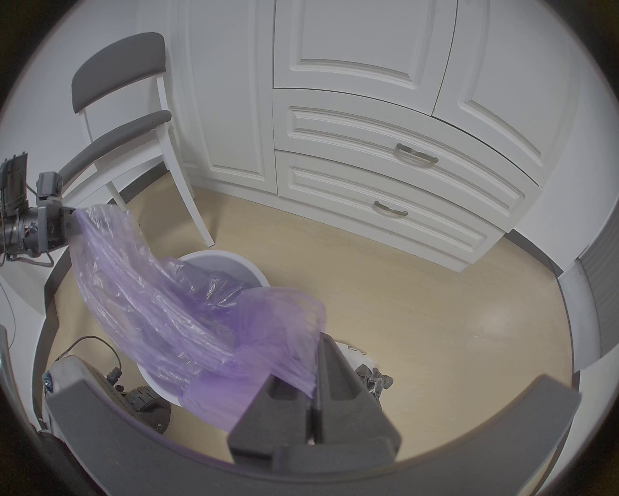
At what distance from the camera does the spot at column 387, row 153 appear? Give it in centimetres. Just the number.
36.8
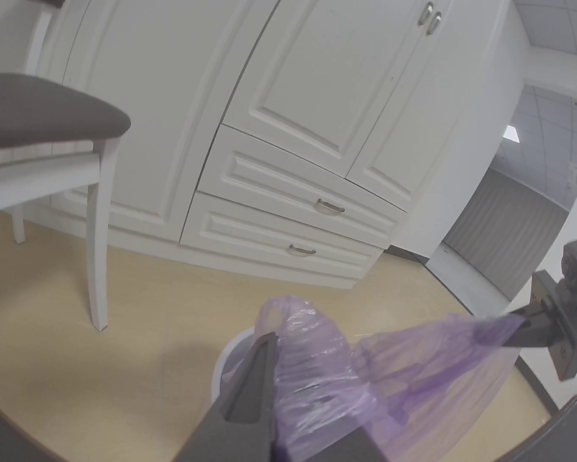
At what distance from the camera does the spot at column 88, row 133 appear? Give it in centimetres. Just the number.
15.8
